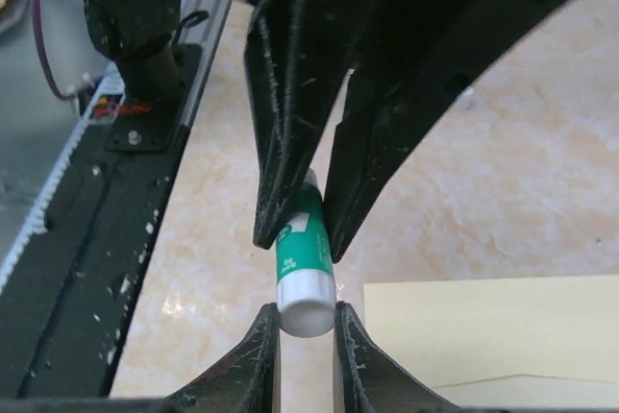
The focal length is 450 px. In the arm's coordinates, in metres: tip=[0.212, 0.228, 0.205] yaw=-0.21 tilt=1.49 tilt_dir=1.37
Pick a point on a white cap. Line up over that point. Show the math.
White cap: at (305, 306)
Where the gripper would land: (311, 314)
Error right in the image ≈ -0.001 m
Error up in the image ≈ -0.005 m
Image right, in the arm's axes = (cos(yaw), sin(yaw)) = (cos(-0.21), sin(-0.21)) = (0.978, -0.208)
Image up, in the arm's axes = (-sin(yaw), cos(yaw)) = (0.208, 0.978)
Move = error right × image right + error up × image up = -0.001 × (0.978, -0.208) + (-0.005) × (0.208, 0.978) = (-0.002, -0.005) m
Target = tip + move = (0.212, 0.228) + (-0.002, -0.005) = (0.210, 0.223) m
Length of the move = √((-0.002)² + (-0.005)²) = 0.005 m
Already lined up (within 0.02 m)? 0.005 < 0.02, so yes
